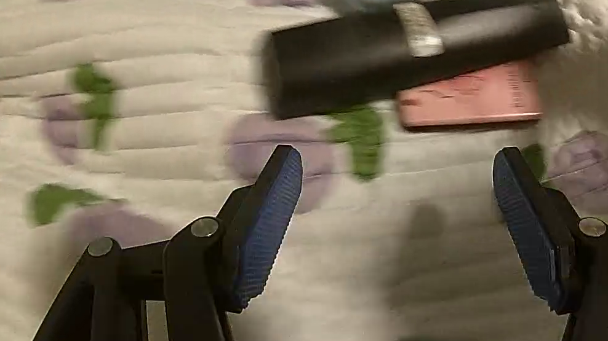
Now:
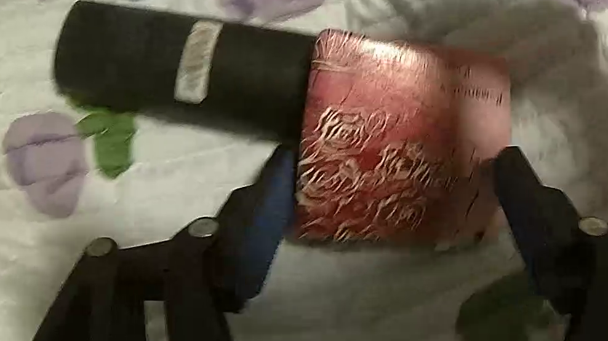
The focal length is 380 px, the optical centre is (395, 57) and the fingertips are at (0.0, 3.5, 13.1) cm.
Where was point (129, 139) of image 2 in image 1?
[379, 148]
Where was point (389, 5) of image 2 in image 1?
[585, 67]
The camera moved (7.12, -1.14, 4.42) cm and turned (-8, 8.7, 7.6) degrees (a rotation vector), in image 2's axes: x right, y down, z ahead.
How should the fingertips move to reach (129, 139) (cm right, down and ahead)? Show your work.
In image 1: (379, 148)
Lens distortion: too large to triangulate
Depth ~ 11.3 cm
Right of the camera ~ -9.8 cm
Down from the camera ~ 3.0 cm
Offset = (right, down, depth) - fingertips = (-9.8, 3.0, 11.3) - (0.0, 3.5, 13.1) = (-9.8, -0.5, -1.8) cm
Is that point where the fingertips would close? no
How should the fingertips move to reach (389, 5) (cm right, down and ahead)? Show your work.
In image 1: (585, 67)
Lens distortion: too large to triangulate
Depth ~ 14.6 cm
Right of the camera = (x - centre x) * depth / focal length = (389 - 395) * 14.6 / 380 = -0.2 cm
Down from the camera = (y - centre y) * depth / focal length = (5 - 57) * 14.6 / 380 = -2.0 cm
Offset = (right, down, depth) - fingertips = (-0.2, -2.0, 14.6) - (0.0, 3.5, 13.1) = (-0.2, -5.5, 1.5) cm
Is that point where the fingertips would close? no
